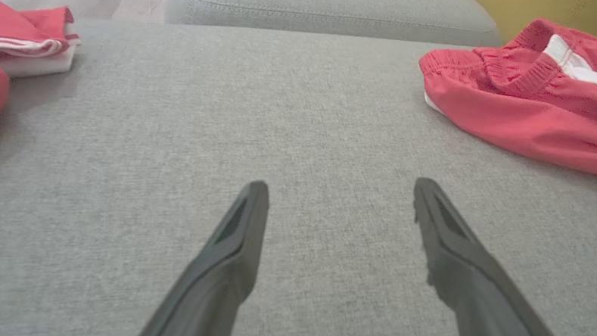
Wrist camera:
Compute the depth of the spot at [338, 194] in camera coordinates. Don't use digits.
One hundred ninety-eight millimetres.

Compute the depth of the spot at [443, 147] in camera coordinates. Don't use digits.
Two hundred thirty-six millimetres.

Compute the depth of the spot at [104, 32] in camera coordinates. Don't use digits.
Three hundred twenty-five millimetres.

